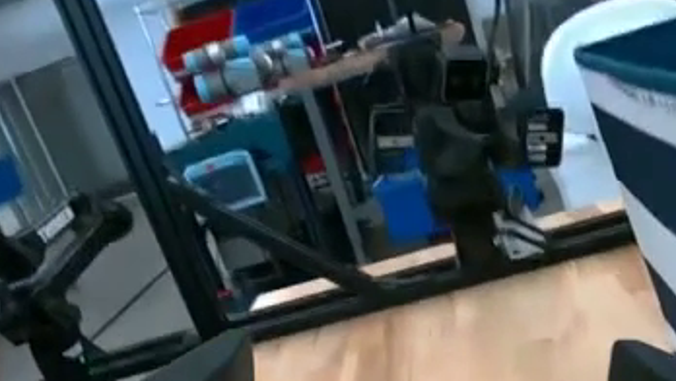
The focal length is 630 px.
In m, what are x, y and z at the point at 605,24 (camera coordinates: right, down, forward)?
(0.719, -0.444, 1.699)

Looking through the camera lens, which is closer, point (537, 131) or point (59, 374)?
point (537, 131)

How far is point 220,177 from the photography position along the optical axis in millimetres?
2788

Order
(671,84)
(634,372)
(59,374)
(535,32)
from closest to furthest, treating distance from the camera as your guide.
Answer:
1. (634,372)
2. (671,84)
3. (59,374)
4. (535,32)

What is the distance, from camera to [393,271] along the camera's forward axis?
87.4 cm

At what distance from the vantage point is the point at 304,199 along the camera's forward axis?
2892mm

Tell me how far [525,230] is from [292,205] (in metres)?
2.164

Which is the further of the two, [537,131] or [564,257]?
[564,257]

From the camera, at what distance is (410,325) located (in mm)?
724

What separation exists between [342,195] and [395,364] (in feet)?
7.238

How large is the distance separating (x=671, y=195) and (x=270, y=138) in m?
2.482

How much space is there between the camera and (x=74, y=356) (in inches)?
35.27

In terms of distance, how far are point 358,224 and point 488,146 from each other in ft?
7.426

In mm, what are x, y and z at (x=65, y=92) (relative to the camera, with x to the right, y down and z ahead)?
(-2011, -711, 4869)

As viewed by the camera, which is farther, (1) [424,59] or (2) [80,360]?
(2) [80,360]

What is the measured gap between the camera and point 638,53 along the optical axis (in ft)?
1.542

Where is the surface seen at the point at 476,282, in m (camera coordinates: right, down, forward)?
(0.173, 0.115, 0.770)

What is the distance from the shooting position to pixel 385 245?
291.2 centimetres

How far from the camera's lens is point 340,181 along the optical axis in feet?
9.342

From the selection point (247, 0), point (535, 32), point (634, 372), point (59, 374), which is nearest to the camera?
point (634, 372)

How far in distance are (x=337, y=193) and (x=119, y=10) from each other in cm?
322.2

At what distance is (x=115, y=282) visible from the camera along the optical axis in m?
4.402

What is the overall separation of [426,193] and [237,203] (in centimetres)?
210.8
